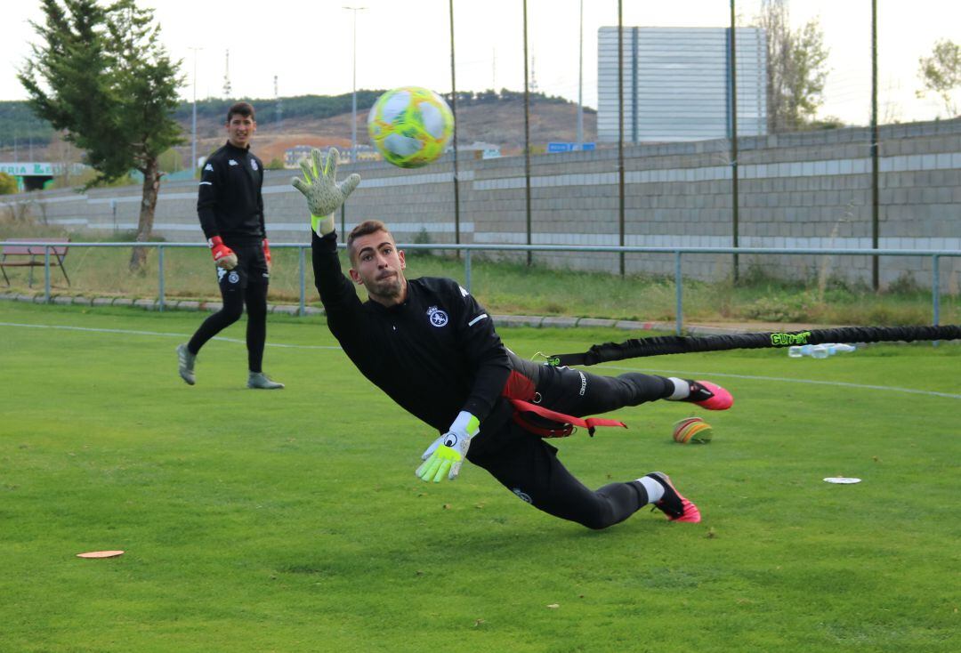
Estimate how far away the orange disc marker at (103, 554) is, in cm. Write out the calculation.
Edges: (76, 555), (124, 553)
Actual size parallel to the image plane ~ 22.1 cm
Apparent size = sqrt((124 - 76)**2 + (555 - 553)**2) = 48 px
Focal length ~ 1230 px
Distance = focal length * actual size / apparent size = 1230 * 22.1 / 48 = 566.3 cm
